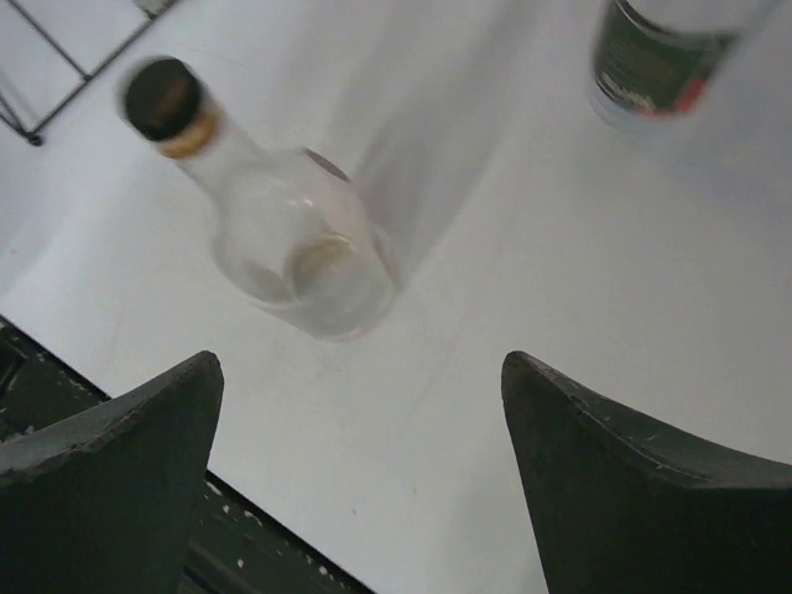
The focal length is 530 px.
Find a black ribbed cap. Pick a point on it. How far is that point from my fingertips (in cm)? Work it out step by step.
Where the fingertips would meet: pixel (358, 361), depth ≈ 14.9 cm
Black ribbed cap: pixel (165, 87), depth ≈ 17.9 cm
Ahead = object depth - fingertip depth = 17.9 - 14.9 = 3.0 cm
Right of the fingertips ≈ -6.6 cm
Down from the fingertips ≈ -8.9 cm
Distance = √(ahead² + right² + down²) = √(3.0² + (-6.6)² + (-8.9)²) = 11.5 cm
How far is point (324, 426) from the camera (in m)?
0.39
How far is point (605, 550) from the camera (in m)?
0.09
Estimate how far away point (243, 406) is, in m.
0.41
